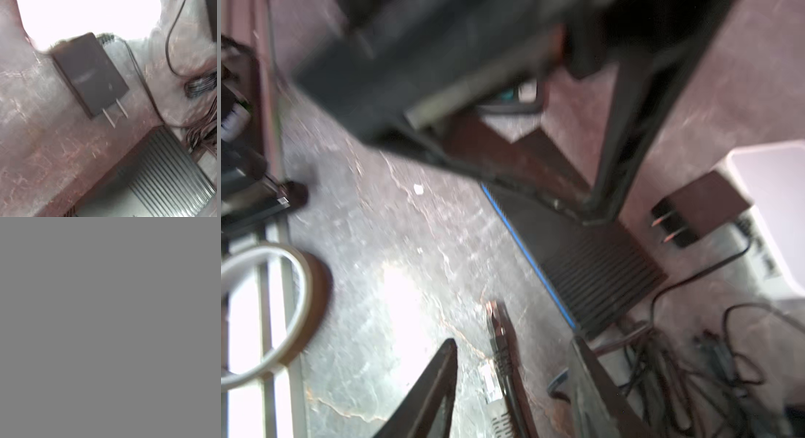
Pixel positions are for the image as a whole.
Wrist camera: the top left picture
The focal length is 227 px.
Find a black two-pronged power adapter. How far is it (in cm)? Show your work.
Location: (91, 77)
Endpoints: (73, 93), (115, 66)
Span in pixels = √((115 − 73)² + (93 − 66)²) = 50 px
Real span ≈ 3.5 cm
Depth = focal length × real span / span in pixels = 227 × 3.5 / 50 = 15.9 cm
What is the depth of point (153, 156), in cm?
16.8
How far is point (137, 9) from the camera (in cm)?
17.4
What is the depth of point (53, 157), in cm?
17.8
